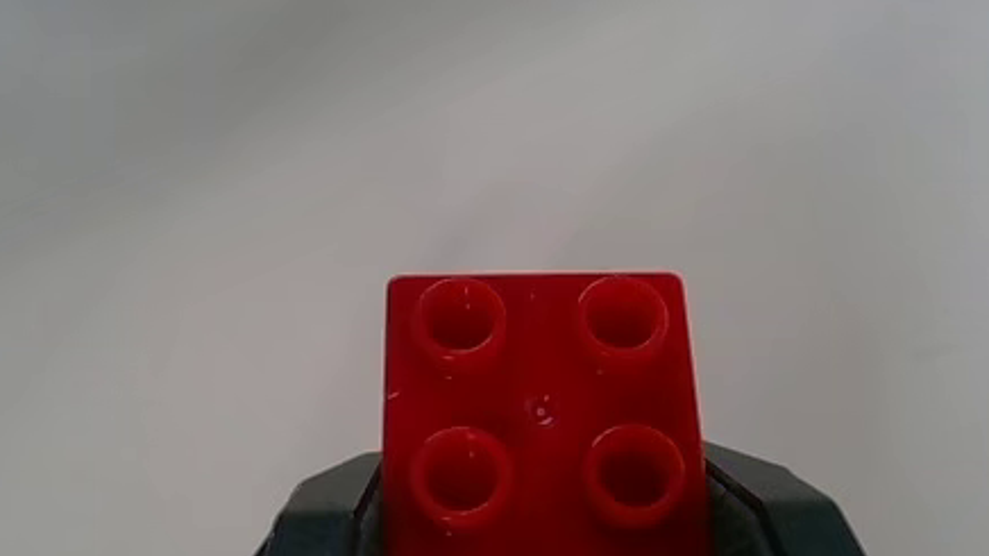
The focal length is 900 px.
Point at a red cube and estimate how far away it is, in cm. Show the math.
Location: (543, 434)
Edges: (384, 451), (701, 445)
Apparent size = √((701 - 384)² + (451 - 445)²) = 317 px
Actual size ≈ 3.1 cm
Depth = focal length × actual size / apparent size = 900 × 3.1 / 317 = 8.8 cm
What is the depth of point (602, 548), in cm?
8.4
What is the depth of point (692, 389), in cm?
9.0
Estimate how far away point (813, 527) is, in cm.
7.2
